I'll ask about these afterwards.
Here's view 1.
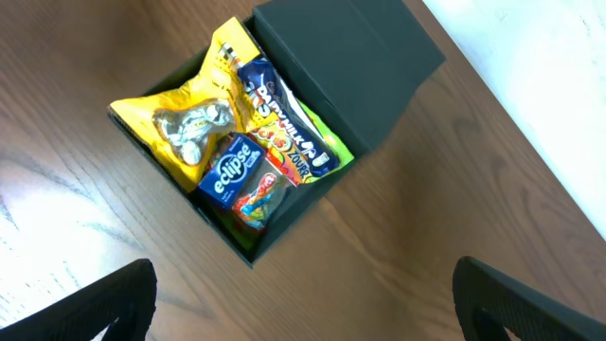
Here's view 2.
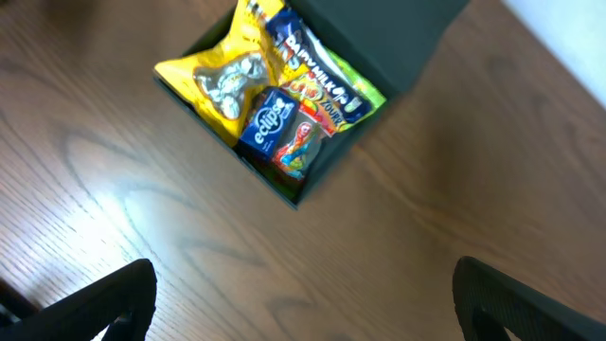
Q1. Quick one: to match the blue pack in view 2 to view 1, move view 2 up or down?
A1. down

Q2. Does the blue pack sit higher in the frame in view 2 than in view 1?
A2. yes

